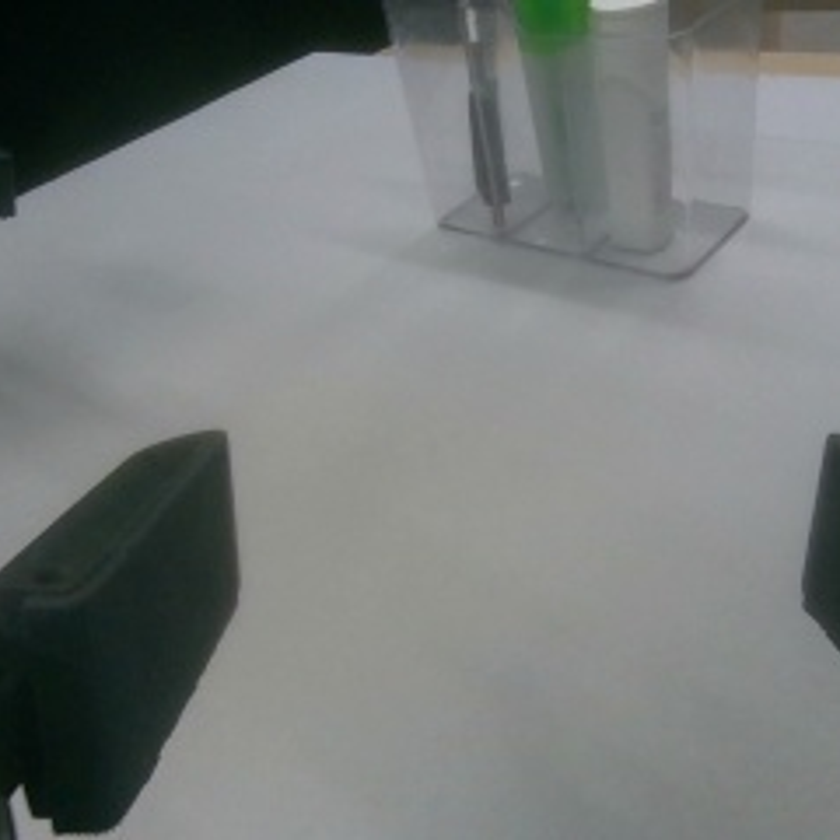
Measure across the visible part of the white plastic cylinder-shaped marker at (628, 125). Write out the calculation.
True size: about 2.3 cm
Edge pixels: (598, 126), (665, 124)
Size in pixels = sqrt((665 - 598)^2 + (126 - 124)^2) = 67 px
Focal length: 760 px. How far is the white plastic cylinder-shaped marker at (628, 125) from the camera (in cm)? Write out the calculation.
Distance from the camera = focal length * true size / size in pixels = 760 * 2.3 / 67 = 26.1 cm
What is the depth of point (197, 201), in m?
0.438
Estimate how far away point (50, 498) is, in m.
0.258
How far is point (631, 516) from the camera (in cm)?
20.3
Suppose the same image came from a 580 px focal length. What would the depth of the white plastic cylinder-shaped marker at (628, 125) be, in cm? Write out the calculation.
Distance from the camera = focal length * true size / size in pixels = 580 * 2.3 / 67 = 19.9 cm
